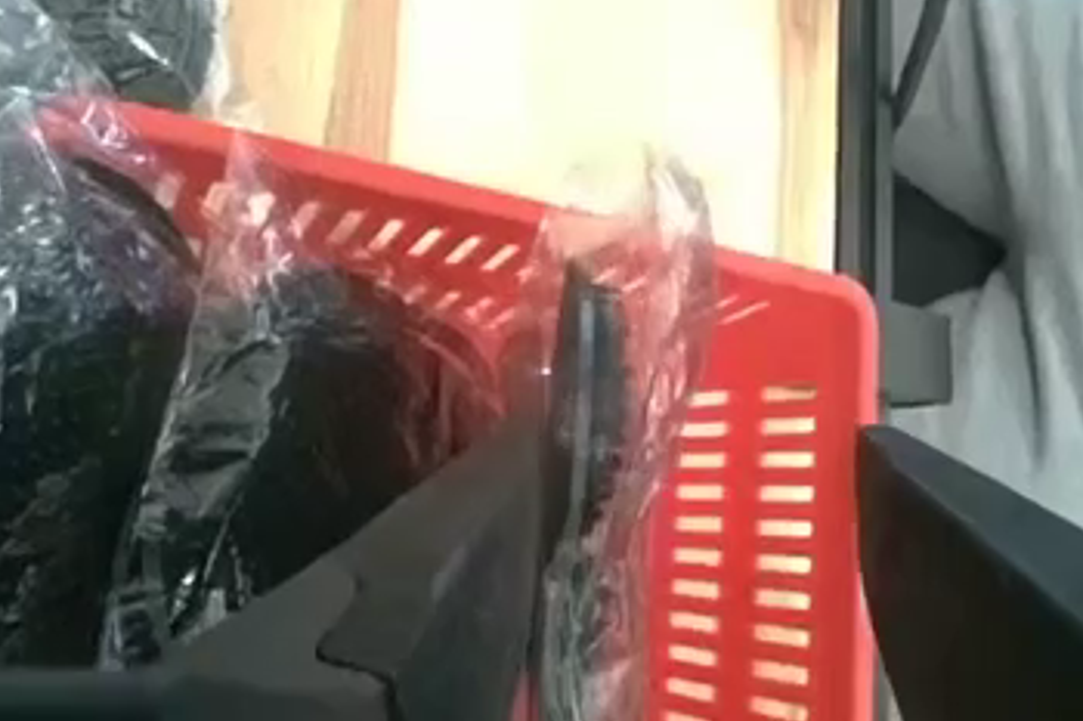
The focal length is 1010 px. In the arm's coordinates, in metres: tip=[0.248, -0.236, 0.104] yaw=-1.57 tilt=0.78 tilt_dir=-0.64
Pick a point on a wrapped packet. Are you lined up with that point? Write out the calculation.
Wrapped packet: at (598, 474)
Where the gripper would land if it went straight down: (385, 512)
Offset right in the image: about -0.014 m, ignoring height (the point only appears right of the landing spot because of the viewpoint)
Offset up in the image: about -0.001 m
Image right, in the arm's axes = (cos(yaw), sin(yaw)) = (cos(-1.57), sin(-1.57)) = (0.001, -1.000)
Image up, in the arm's axes = (-sin(yaw), cos(yaw)) = (1.000, 0.001)
Move = offset right * image right + offset up * image up = -0.014 * (0.001, -1.000) + (-0.001) * (1.000, 0.001) = (-0.001, 0.014) m
Target = tip + move = (0.248, -0.236) + (-0.001, 0.014) = (0.247, -0.222) m
Distance to move = sqrt((-0.001)^2 + 0.014^2) = 0.014 m
Lined up (within 0.02 m)? 0.014 < 0.02, so yes
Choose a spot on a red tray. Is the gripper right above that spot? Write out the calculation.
Red tray: at (753, 428)
Where the gripper would land if it went straight down: (385, 512)
Offset right in the image: about 0.071 m
Offset up in the image: about 0.018 m
Image right, in the arm's axes = (cos(yaw), sin(yaw)) = (cos(-1.57), sin(-1.57)) = (0.001, -1.000)
Image up, in the arm's axes = (-sin(yaw), cos(yaw)) = (1.000, 0.001)
Move = offset right * image right + offset up * image up = 0.071 * (0.001, -1.000) + 0.018 * (1.000, 0.001) = (0.018, -0.071) m
Target = tip + move = (0.248, -0.236) + (0.018, -0.071) = (0.266, -0.307) m
Distance to move = sqrt(0.018^2 + (-0.071)^2) = 0.073 m
Lined up (within 0.02 m)? 0.073 >= 0.02, so no
